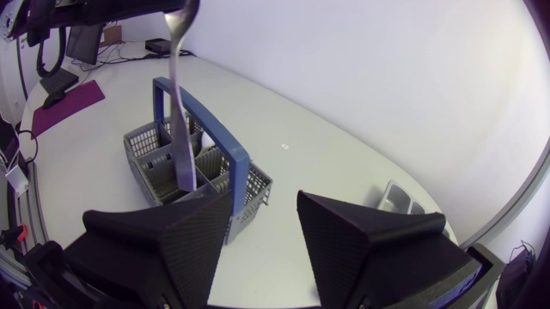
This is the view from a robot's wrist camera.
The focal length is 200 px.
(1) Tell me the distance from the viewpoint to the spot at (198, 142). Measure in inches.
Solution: It's 13.1 inches away.
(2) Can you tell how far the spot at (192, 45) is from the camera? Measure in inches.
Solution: About 37.5 inches.
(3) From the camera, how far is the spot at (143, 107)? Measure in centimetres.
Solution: The depth is 52.0 centimetres.
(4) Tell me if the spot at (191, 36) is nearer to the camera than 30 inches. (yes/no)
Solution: no
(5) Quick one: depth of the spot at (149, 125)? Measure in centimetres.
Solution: Somewhere near 30.4 centimetres.
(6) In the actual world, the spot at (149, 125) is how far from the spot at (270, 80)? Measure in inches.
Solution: About 23.1 inches, straight-line.
